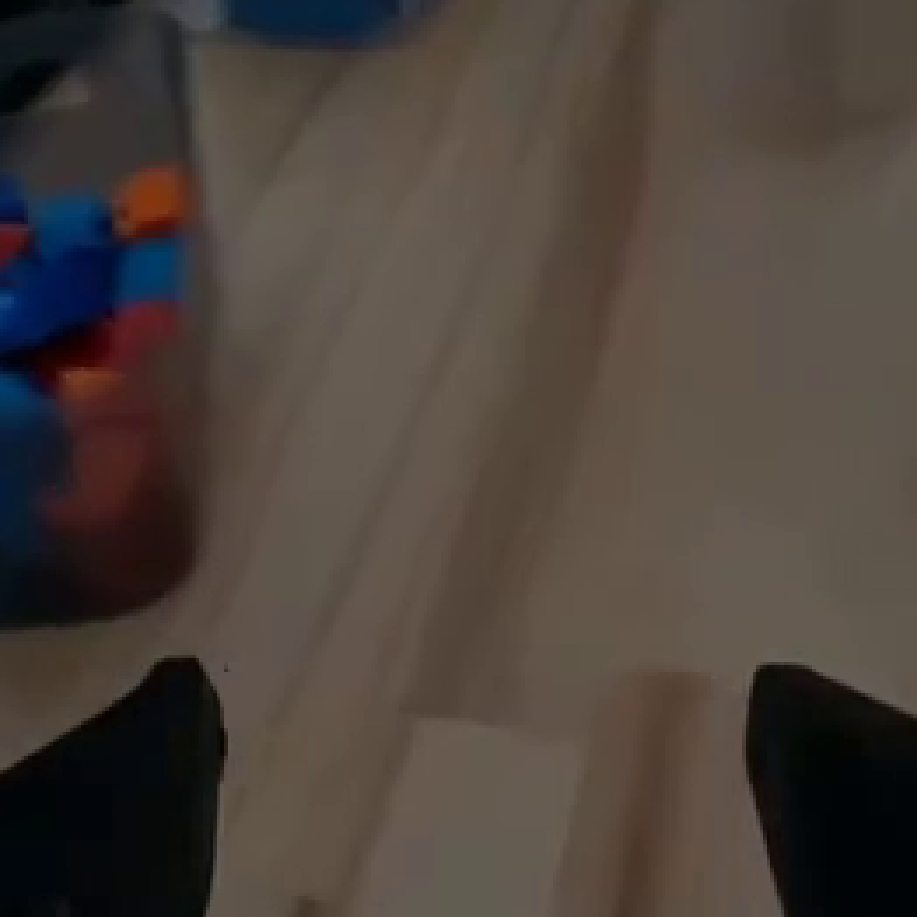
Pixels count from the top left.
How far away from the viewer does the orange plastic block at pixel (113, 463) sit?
That's 28.9 centimetres.

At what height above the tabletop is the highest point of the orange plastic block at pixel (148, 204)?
It reaches 3.8 centimetres.

